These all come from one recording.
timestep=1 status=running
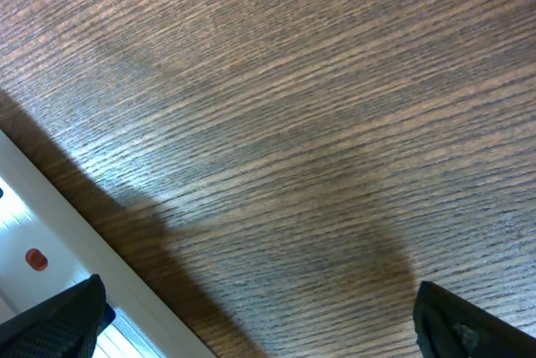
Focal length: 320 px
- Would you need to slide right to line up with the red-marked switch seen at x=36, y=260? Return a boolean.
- False
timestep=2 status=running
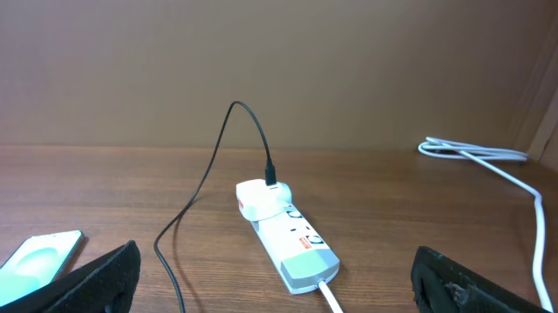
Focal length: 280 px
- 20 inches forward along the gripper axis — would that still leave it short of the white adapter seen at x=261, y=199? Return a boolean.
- False
